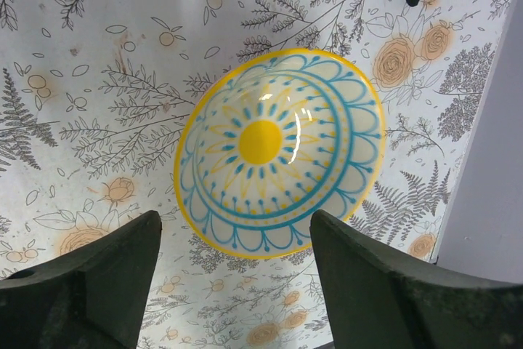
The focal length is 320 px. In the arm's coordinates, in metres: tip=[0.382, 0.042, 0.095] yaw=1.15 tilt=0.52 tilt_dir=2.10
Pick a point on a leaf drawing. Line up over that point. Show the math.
Leaf drawing: pixel (468, 70)
Where the gripper would land: (211, 176)
Gap right in the image ≈ 0.252 m
Gap up in the image ≈ 0.042 m
Image right, in the arm's axes = (cos(yaw), sin(yaw)) = (cos(1.15), sin(1.15)) = (0.408, 0.913)
Image up, in the arm's axes = (-sin(yaw), cos(yaw)) = (-0.913, 0.408)
Move = gap right × image right + gap up × image up = 0.252 × (0.408, 0.913) + 0.042 × (-0.913, 0.408) = (0.064, 0.247) m
New position = tip + move = (0.382, 0.042) + (0.064, 0.247) = (0.446, 0.289) m
Distance to move = √(0.064² + 0.247²) = 0.255 m
Lined up already (within 0.02 m)? 0.255 ≥ 0.02, so no
